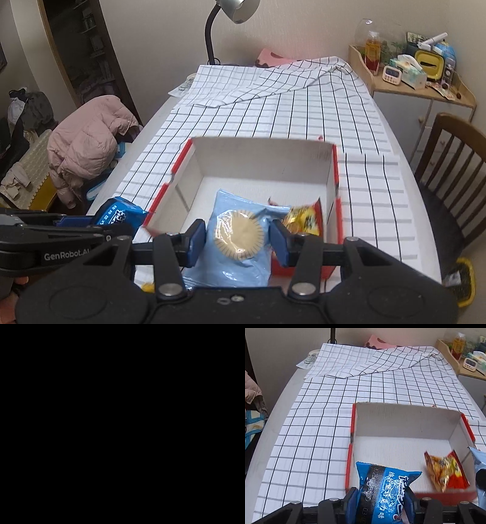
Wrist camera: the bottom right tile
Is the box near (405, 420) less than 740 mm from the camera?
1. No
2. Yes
2
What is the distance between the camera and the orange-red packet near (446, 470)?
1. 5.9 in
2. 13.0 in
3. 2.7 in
2
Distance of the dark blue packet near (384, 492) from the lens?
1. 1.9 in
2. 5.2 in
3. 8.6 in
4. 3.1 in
2
